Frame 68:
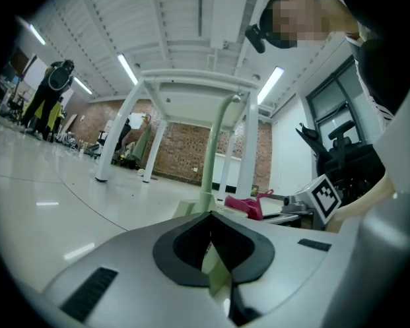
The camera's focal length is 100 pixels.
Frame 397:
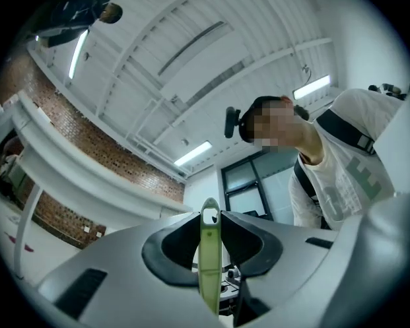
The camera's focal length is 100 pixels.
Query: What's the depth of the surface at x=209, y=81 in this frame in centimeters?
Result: 138 cm
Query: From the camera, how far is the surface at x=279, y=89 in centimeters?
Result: 154 cm
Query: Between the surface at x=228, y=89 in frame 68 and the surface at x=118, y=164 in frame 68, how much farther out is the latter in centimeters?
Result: 158 cm
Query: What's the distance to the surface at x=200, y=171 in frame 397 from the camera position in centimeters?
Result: 333 cm
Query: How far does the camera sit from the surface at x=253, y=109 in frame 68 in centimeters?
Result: 46 cm
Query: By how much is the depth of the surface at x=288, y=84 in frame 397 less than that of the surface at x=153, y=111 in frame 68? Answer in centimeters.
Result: 142 cm
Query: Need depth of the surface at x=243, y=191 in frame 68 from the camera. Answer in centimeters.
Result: 39 cm
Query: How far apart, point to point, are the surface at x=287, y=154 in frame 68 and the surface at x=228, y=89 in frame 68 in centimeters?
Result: 247 cm
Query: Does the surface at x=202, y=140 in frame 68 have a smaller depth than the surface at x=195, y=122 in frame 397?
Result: nope
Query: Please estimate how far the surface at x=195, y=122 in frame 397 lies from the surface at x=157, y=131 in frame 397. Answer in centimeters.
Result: 103 cm
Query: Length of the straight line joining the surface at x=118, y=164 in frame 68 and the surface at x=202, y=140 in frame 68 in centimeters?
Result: 230 cm
